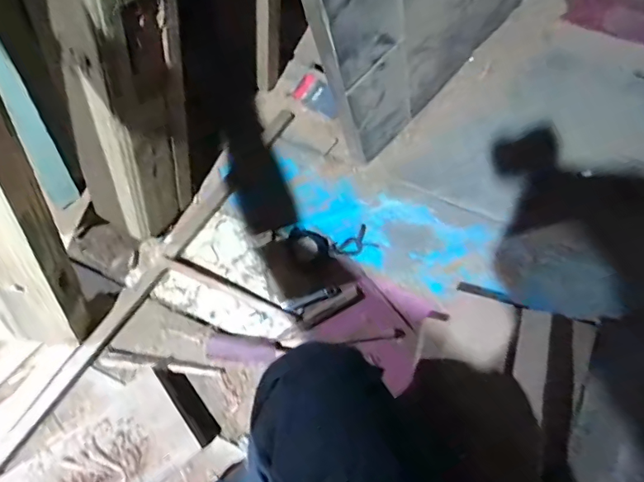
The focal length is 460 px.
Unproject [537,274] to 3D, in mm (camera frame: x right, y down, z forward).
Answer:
(335, 52, 717)

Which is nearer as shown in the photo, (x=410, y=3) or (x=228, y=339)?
(x=410, y=3)

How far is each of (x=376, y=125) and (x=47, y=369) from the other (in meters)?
0.643

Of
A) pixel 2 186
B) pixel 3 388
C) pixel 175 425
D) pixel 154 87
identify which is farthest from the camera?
pixel 3 388

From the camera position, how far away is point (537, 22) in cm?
79.0

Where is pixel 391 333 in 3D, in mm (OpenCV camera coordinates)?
(106, 141, 701)

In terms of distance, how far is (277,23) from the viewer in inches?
29.66

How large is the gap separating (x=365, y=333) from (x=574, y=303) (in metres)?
0.318

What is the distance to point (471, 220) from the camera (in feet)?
2.462

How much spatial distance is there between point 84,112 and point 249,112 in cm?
31.1

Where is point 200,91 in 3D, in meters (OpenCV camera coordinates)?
(-0.202, -0.249, 0.768)

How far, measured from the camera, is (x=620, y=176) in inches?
29.42

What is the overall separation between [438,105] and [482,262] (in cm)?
29.0

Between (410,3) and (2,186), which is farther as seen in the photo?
(410,3)

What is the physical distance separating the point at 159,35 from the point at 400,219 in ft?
1.428

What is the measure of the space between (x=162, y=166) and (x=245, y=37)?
261 millimetres

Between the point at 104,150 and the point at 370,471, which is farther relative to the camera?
the point at 104,150

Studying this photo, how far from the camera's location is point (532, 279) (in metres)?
0.720

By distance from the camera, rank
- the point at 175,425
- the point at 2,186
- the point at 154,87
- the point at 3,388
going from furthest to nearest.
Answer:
the point at 3,388 → the point at 175,425 → the point at 154,87 → the point at 2,186

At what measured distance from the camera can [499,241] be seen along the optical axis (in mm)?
735

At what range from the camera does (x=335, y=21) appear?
21.09 inches

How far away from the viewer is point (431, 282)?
2.387ft

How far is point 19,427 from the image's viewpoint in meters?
0.693
